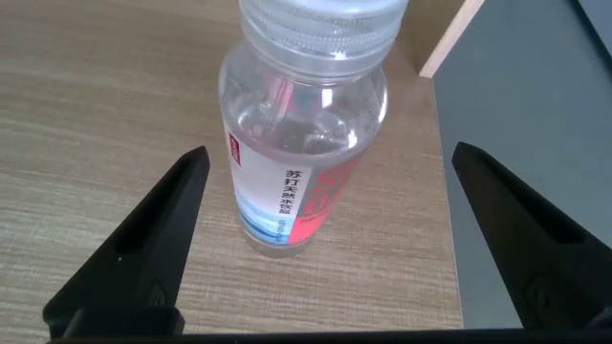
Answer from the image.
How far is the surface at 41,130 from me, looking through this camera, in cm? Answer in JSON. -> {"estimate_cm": 24.7}
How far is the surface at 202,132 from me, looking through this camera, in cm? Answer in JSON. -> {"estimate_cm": 26.8}
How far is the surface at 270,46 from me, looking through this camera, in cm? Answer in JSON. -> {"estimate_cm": 7.7}
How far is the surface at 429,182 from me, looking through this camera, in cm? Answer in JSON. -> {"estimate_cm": 27.9}
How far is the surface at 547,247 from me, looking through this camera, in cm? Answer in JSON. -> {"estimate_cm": 7.5}
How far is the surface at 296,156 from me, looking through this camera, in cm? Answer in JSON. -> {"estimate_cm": 9.6}
